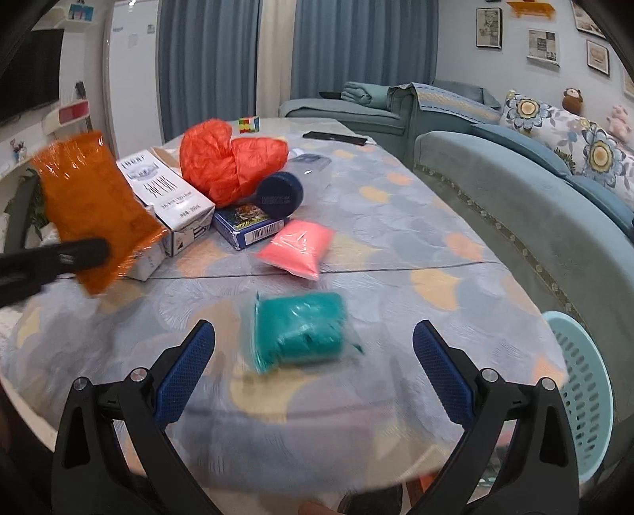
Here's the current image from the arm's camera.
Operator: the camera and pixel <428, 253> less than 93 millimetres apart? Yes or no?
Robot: no
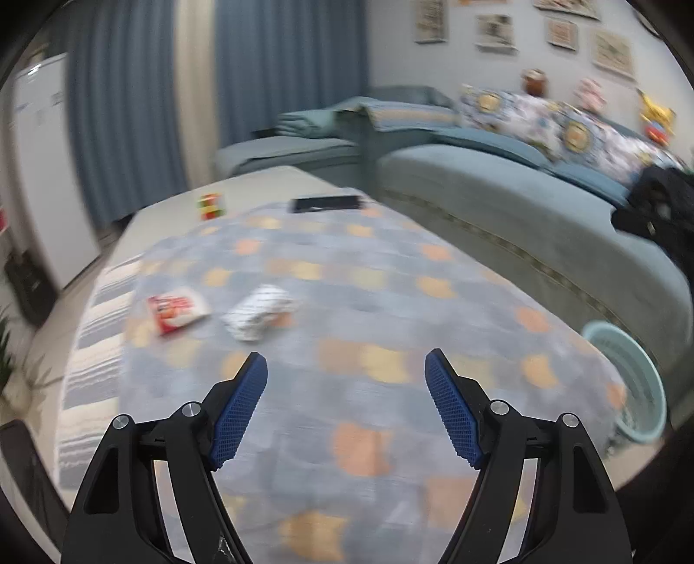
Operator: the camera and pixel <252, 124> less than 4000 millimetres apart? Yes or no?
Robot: yes
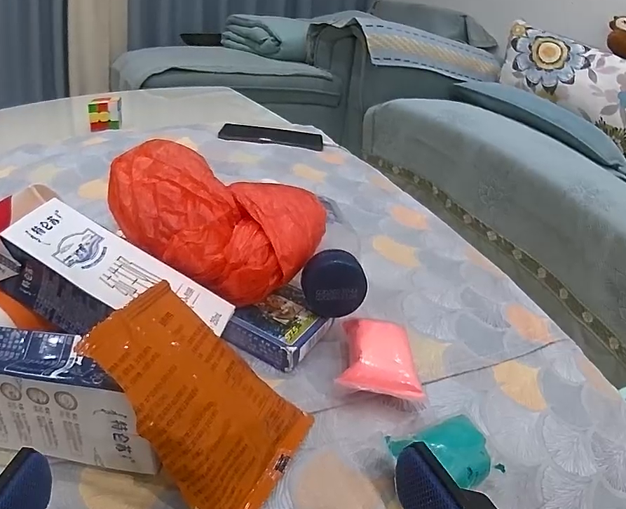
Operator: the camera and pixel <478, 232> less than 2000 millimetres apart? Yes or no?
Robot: yes
